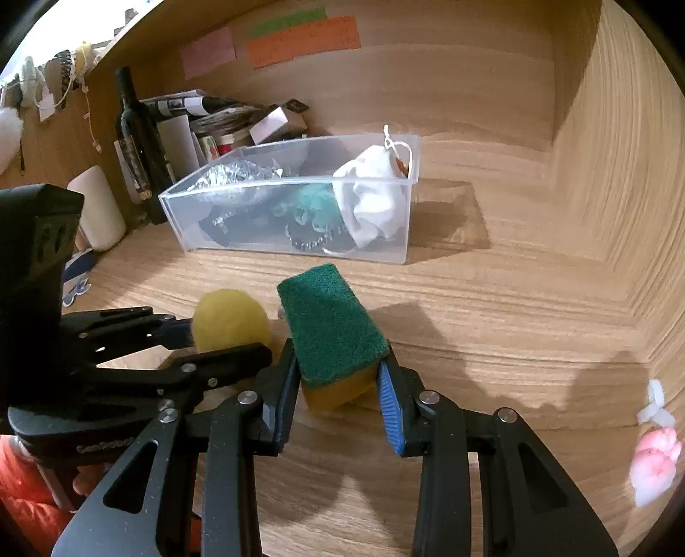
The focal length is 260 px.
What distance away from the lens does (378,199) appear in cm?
17.1

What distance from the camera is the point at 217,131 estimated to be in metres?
0.35

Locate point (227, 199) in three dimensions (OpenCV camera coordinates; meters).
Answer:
(-0.095, -0.074, 0.210)

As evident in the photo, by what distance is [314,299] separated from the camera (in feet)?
0.41

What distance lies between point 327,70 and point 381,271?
367 millimetres

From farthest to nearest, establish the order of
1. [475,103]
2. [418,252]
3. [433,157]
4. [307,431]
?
1. [433,157]
2. [475,103]
3. [418,252]
4. [307,431]

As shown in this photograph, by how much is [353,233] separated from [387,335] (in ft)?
0.28

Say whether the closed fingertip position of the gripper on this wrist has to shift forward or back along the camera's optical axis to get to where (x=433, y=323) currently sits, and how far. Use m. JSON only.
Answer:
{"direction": "forward", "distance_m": 0.033}

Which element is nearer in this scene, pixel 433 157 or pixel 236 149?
pixel 236 149

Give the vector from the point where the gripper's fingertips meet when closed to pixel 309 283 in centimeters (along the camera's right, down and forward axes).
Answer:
(-1.4, -3.7, 0.4)

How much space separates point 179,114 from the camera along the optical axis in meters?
0.33

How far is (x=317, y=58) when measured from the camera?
319mm

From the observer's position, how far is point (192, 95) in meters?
0.29

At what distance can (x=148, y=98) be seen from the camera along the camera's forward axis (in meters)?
0.37

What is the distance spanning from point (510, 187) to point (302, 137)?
0.33 metres

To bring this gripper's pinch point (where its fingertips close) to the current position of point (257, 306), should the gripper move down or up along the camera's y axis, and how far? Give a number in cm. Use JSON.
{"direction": "up", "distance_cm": 2.3}

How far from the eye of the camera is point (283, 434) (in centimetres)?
7.0

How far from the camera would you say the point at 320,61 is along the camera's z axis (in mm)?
322

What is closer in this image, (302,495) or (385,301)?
(302,495)

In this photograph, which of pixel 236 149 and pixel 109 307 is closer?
pixel 109 307

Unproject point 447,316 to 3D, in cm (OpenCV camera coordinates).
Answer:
(7.4, 2.2, 16.4)

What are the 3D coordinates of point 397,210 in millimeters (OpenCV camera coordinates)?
(43, -50, 174)

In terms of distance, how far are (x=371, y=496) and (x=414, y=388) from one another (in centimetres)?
6.3

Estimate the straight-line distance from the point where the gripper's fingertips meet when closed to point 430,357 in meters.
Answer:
0.06

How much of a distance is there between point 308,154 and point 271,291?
204 mm

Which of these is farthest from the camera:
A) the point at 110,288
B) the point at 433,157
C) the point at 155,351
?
the point at 433,157

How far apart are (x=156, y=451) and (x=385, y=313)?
5.99 inches
